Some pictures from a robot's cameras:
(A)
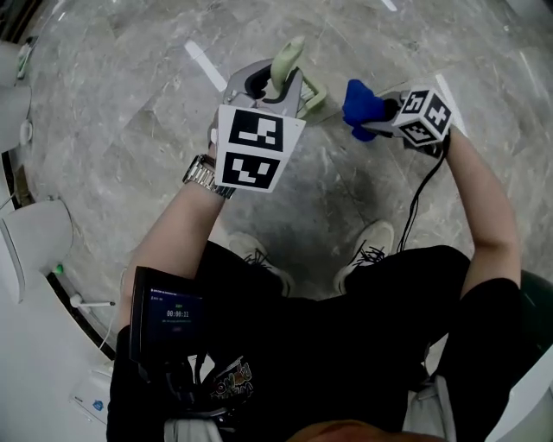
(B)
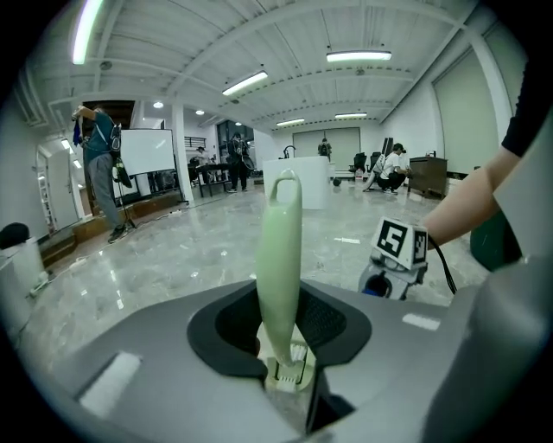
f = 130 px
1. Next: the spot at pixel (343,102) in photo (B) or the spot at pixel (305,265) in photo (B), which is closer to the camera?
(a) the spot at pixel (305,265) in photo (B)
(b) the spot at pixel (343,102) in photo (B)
a
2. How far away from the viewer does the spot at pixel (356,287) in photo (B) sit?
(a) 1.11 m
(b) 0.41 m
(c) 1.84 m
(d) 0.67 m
b
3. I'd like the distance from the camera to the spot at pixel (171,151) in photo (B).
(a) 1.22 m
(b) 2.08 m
b
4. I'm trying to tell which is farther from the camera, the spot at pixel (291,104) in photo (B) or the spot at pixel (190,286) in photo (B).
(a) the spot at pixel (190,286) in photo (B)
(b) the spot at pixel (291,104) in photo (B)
b
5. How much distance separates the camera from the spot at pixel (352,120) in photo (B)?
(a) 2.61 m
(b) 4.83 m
b
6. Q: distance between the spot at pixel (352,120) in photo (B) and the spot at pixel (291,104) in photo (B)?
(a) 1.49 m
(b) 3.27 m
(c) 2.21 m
b
